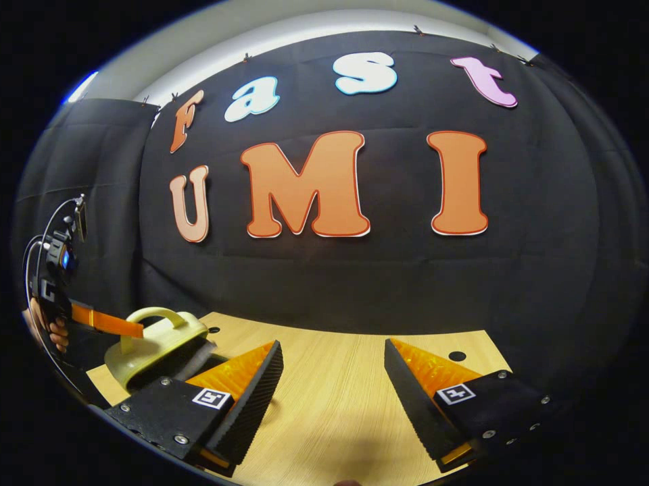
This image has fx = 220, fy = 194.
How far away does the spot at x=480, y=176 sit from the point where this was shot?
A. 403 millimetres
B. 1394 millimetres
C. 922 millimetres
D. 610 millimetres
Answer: A. 403 millimetres
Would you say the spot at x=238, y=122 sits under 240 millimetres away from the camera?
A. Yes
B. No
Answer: B. No
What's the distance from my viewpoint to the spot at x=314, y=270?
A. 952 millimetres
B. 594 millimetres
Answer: B. 594 millimetres
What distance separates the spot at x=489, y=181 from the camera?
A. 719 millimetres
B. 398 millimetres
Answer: B. 398 millimetres
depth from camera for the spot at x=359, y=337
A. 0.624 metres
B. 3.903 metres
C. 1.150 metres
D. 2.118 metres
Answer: A. 0.624 metres
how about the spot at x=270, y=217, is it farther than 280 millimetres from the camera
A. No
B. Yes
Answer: B. Yes
